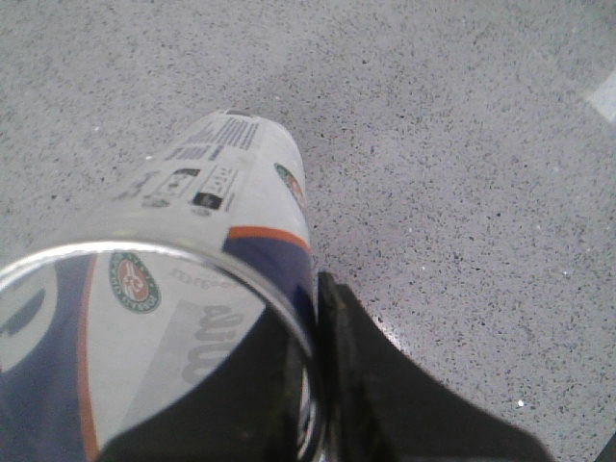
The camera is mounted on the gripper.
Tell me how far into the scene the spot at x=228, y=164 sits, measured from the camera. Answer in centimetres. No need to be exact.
about 15 centimetres
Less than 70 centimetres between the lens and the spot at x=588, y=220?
yes
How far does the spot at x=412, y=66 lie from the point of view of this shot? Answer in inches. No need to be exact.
about 14 inches
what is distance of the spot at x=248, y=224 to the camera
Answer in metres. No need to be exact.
about 0.11 metres
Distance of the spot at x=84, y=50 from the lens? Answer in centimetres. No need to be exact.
about 33 centimetres
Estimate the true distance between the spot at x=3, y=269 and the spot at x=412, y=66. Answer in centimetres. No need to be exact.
about 31 centimetres
